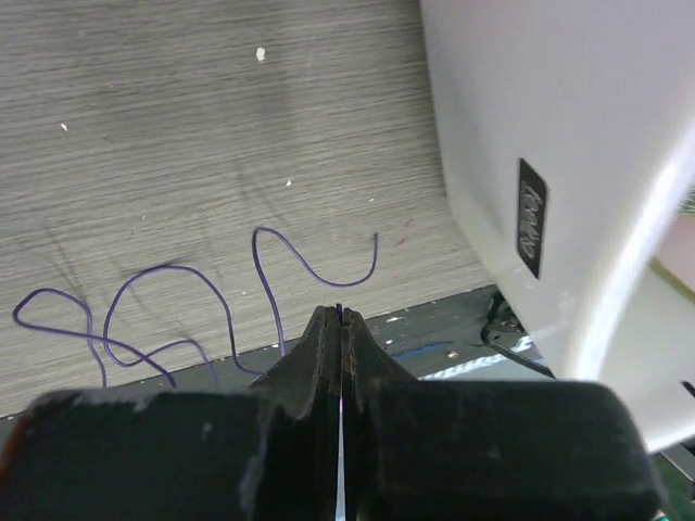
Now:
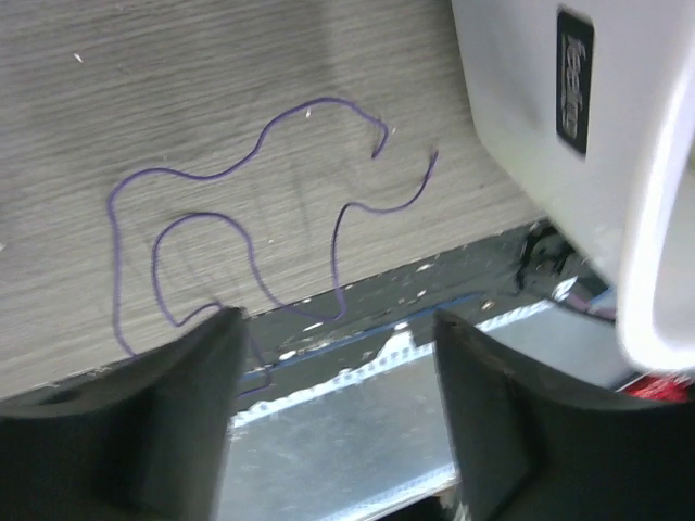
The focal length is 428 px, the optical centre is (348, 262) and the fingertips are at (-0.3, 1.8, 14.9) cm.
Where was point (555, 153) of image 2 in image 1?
[514, 262]
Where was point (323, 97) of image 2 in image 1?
[304, 169]
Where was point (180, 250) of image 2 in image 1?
[153, 298]
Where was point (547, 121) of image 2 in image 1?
[508, 236]
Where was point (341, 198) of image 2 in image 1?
[315, 257]
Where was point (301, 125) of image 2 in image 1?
[280, 193]
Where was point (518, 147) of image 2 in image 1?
[484, 238]
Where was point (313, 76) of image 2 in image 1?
[296, 151]
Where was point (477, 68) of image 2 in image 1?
[452, 160]
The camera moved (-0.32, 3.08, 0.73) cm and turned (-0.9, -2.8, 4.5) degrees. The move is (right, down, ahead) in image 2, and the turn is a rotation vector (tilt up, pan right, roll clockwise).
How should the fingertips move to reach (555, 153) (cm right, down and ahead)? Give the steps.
Same point in image 1: (514, 262)
Lens distortion: small
Without the rotation = (514, 262) rotated by (0.9, 2.8, -4.5) degrees = (538, 241)
Disparity in y = 241 - 153 = 88 px
Pixels from centre = 241 - 262 = -21 px
Depth = (focal length × move down - pixels from centre × move ahead) / disparity = (428 × 3.08 - (-21) × 0.73) / 88 = (1318.24 - (-15.33)) / 88 = 1333.57 / 88 = 15.2 cm
Right of the camera = (x - centre x) × depth / focal length = (555 - 348) × 15.2 / 428 = 7.4 cm
Down from the camera = (y - centre y) × depth / focal length = (153 - 262) × 15.2 / 428 = -3.9 cm
From the fingertips = (right, down, depth) - fingertips = (7.4, -3.9, 15.2) - (-0.3, 1.8, 14.9) = (7.7, -5.7, 0.3) cm
Between the fingers? no
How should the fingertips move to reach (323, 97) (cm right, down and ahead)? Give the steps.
Same point in image 1: (304, 169)
Lens distortion: small
Without the rotation = (304, 169) rotated by (0.9, 2.8, -4.5) degrees = (318, 165)
Disparity in y = 165 - 97 = 68 px
Pixels from centre = 165 - 262 = -97 px
Depth = (focal length × move down - pixels from centre × move ahead) / disparity = (428 × 3.08 - (-97) × 0.73) / 68 = (1318.24 - (-70.81)) / 68 = 1389.05 / 68 = 20.4 cm
Right of the camera = (x - centre x) × depth / focal length = (323 - 348) × 20.4 / 428 = -1.2 cm
Down from the camera = (y - centre y) × depth / focal length = (97 - 262) × 20.4 / 428 = -7.9 cm
From the fingertips = (right, down, depth) - fingertips = (-1.2, -7.9, 20.4) - (-0.3, 1.8, 14.9) = (-0.9, -9.7, 5.5) cm
Between the fingers? no
